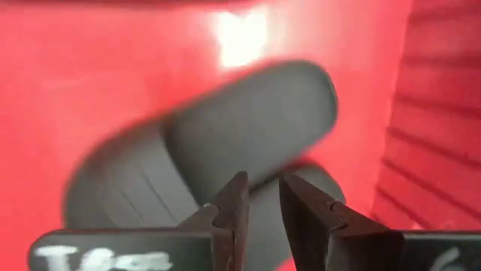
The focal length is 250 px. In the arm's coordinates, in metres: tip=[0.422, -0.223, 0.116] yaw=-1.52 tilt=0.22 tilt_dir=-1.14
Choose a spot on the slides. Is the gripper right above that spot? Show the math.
Slides: at (248, 129)
Spot straight below the gripper: (233, 132)
Offset right in the picture ≈ 0.012 m
Offset up in the picture ≈ 0.002 m
Picture right, in the arm's axes = (cos(yaw), sin(yaw)) = (cos(-1.52), sin(-1.52)) = (0.051, -0.999)
Picture up, in the arm's axes = (-sin(yaw), cos(yaw)) = (0.999, 0.051)
Move = offset right * picture right + offset up * picture up = 0.012 * (0.051, -0.999) + 0.002 * (0.999, 0.051) = (0.003, -0.012) m
Target = tip + move = (0.422, -0.223) + (0.003, -0.012) = (0.425, -0.235) m
Length of the move = sqrt(0.003^2 + (-0.012)^2) = 0.012 m
Lined up (within 0.02 m)? 0.012 < 0.02, so yes
